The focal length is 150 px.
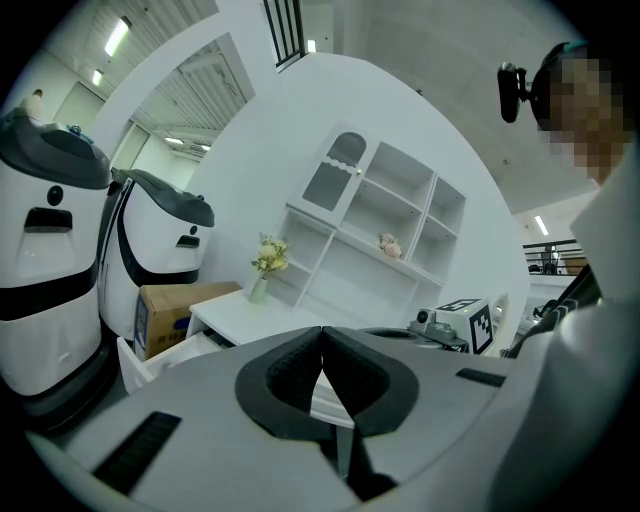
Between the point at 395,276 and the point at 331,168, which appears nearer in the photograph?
the point at 331,168

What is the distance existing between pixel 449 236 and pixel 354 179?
29.50 inches

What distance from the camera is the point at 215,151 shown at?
3.626ft

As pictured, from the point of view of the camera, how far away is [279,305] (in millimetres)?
834

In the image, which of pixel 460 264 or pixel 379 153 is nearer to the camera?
pixel 460 264

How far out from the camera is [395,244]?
0.766 m

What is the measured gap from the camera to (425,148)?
1027mm

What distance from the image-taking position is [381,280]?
1038mm

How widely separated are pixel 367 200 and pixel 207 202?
4.299 feet

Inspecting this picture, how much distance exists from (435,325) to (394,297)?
97.1cm

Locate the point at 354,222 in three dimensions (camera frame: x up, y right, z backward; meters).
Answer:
(0.232, 0.236, -1.046)

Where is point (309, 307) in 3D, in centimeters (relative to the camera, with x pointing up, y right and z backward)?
(-36.8, -8.3, -102.0)

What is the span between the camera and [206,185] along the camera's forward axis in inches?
42.84

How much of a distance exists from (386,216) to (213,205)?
1.395m

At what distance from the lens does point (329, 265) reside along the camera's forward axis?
1.044m

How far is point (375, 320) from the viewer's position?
101.8cm

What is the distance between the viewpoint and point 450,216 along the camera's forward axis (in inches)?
36.07

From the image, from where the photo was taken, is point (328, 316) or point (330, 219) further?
point (328, 316)

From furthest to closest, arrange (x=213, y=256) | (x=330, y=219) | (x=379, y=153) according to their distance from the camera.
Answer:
1. (x=213, y=256)
2. (x=379, y=153)
3. (x=330, y=219)

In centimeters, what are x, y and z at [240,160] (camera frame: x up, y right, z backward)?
(82.2, -70.1, -109.2)

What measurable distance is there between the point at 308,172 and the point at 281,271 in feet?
2.161

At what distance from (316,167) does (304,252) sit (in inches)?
21.62

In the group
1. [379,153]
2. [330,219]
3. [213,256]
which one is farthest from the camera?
[213,256]
